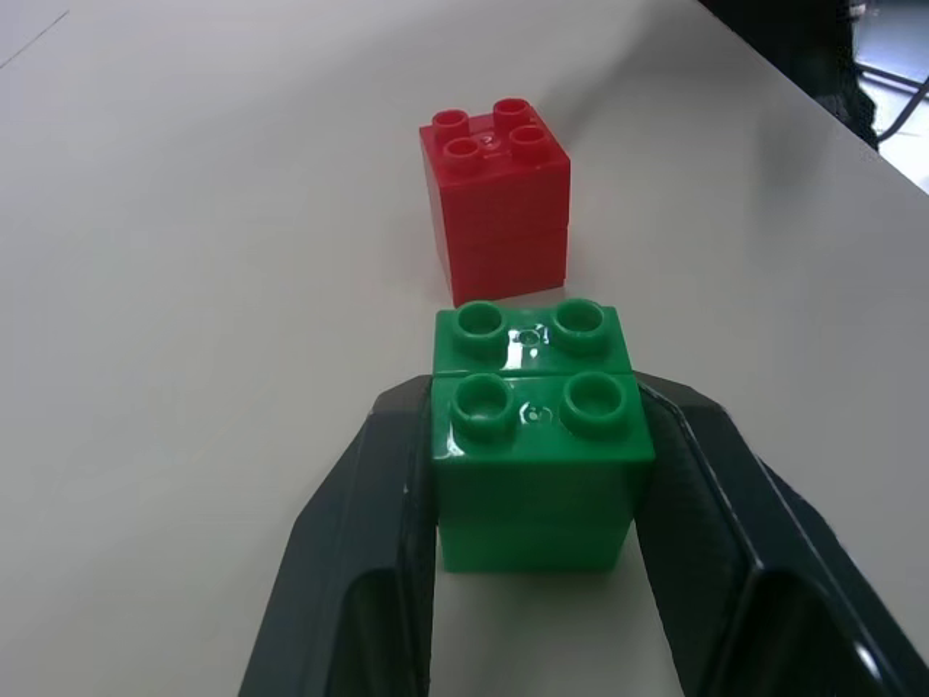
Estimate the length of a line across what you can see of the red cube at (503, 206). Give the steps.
Physical size ≈ 4.7 cm
Endpoints: (489, 115), (517, 294)
Size in pixels = √((517 − 489)² + (294 − 115)²) = 181 px
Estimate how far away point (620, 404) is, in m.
0.077
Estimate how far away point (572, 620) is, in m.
0.088
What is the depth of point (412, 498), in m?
0.064
